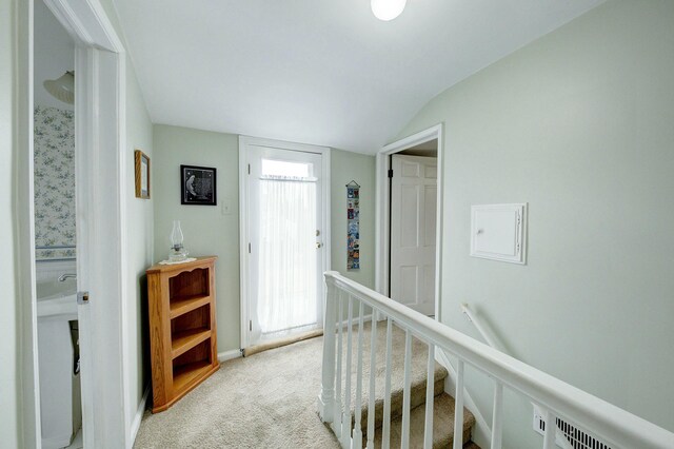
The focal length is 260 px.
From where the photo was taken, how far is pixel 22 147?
584 millimetres

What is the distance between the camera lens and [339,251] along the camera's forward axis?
274cm

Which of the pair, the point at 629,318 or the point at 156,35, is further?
the point at 156,35

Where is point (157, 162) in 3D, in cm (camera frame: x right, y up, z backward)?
(-138, 47, -200)

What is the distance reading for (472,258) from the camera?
1.82 m

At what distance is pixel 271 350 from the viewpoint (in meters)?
2.38

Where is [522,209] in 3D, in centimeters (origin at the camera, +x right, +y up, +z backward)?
(109, 9, -152)

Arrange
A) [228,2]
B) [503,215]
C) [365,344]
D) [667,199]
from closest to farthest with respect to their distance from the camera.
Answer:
[667,199] → [228,2] → [503,215] → [365,344]

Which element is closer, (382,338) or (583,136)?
(583,136)

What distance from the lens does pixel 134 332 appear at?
4.82 ft

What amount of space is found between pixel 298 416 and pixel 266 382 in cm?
44

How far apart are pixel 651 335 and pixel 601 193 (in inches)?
24.7

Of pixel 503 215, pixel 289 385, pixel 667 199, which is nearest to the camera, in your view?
pixel 667 199

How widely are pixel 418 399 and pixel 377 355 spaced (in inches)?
17.5

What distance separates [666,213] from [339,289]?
4.67ft

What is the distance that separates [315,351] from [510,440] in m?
1.48

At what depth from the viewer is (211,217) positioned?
2197mm

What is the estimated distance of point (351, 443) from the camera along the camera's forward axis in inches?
51.9

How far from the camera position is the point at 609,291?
1.20 meters

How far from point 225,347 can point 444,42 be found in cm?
278

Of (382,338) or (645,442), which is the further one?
(382,338)

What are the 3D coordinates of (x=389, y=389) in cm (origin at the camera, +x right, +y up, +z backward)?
(20, -62, -98)

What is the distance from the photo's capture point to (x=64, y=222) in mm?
1854
